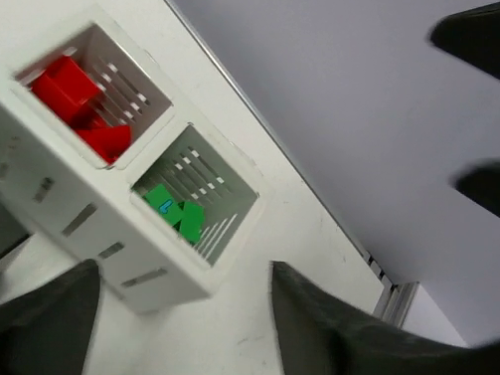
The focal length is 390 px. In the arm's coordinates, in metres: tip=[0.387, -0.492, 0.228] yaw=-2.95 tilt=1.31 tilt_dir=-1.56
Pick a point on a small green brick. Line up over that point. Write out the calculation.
Small green brick: pixel (160, 199)
Spot straight below the gripper: (51, 325)
Offset right in the picture ~ 0.048 m
Offset up in the picture ~ 0.088 m
Picture right, in the arm's axes = (cos(yaw), sin(yaw)) = (cos(-2.95), sin(-2.95)) = (-0.982, -0.190)
Picture up, in the arm's axes = (-sin(yaw), cos(yaw)) = (0.190, -0.982)
Move = offset right * picture right + offset up * picture up = 0.048 * (-0.982, -0.190) + 0.088 * (0.190, -0.982) = (-0.030, -0.096) m
Goal = tip + move = (0.387, -0.492) + (-0.030, -0.096) = (0.357, -0.588) m
Length of the move = sqrt((-0.030)**2 + (-0.096)**2) = 0.101 m
Already lined up (within 0.02 m)? 0.101 >= 0.02, so no
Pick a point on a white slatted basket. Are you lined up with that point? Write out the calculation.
White slatted basket: pixel (84, 201)
Spot straight below the gripper: (51, 325)
Offset right in the picture ~ -0.014 m, after correcting for the viewing angle (in raw pixels, the point is right of the landing spot)
Offset up in the picture ~ 0.065 m
Picture right, in the arm's axes = (cos(yaw), sin(yaw)) = (cos(-2.95), sin(-2.95)) = (-0.982, -0.190)
Picture up, in the arm's axes = (-sin(yaw), cos(yaw)) = (0.190, -0.982)
Move = offset right * picture right + offset up * picture up = -0.014 * (-0.982, -0.190) + 0.065 * (0.190, -0.982) = (0.026, -0.061) m
Goal = tip + move = (0.387, -0.492) + (0.026, -0.061) = (0.413, -0.553) m
Length of the move = sqrt(0.026**2 + (-0.061)**2) = 0.066 m
Lined up (within 0.02 m)? 0.066 >= 0.02, so no
